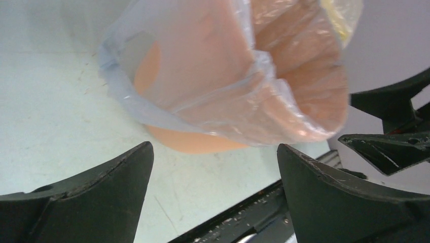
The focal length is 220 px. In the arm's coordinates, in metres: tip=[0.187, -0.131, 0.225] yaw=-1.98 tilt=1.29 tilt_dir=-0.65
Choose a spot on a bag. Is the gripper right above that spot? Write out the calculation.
Bag: pixel (203, 76)
Going straight down, the gripper lands at: (116, 173)
Offset right in the picture ≈ 0.004 m
Offset up in the picture ≈ 0.067 m
Picture right, in the arm's axes = (cos(yaw), sin(yaw)) = (cos(-1.98), sin(-1.98)) = (-0.398, -0.917)
Picture up, in the arm's axes = (-sin(yaw), cos(yaw)) = (0.917, -0.398)
Move = offset right · picture right + offset up · picture up = 0.004 · (-0.398, -0.917) + 0.067 · (0.917, -0.398) = (0.060, -0.030) m
Target = tip + move = (0.187, -0.131) + (0.060, -0.030) = (0.247, -0.161) m
Length of the move = √(0.060² + (-0.030)²) = 0.067 m
Lined up (within 0.02 m)? 0.067 ≥ 0.02, so no
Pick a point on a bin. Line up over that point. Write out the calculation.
Bin: pixel (195, 142)
Going straight down, the gripper lands at: (116, 173)
Offset right in the picture ≈ 0.114 m
Offset up in the picture ≈ 0.057 m
Picture right, in the arm's axes = (cos(yaw), sin(yaw)) = (cos(-1.98), sin(-1.98)) = (-0.398, -0.917)
Picture up, in the arm's axes = (-sin(yaw), cos(yaw)) = (0.917, -0.398)
Move = offset right · picture right + offset up · picture up = 0.114 · (-0.398, -0.917) + 0.057 · (0.917, -0.398) = (0.007, -0.127) m
Target = tip + move = (0.187, -0.131) + (0.007, -0.127) = (0.194, -0.258) m
Length of the move = √(0.007² + (-0.127)²) = 0.127 m
Already lined up (within 0.02 m)? 0.127 ≥ 0.02, so no
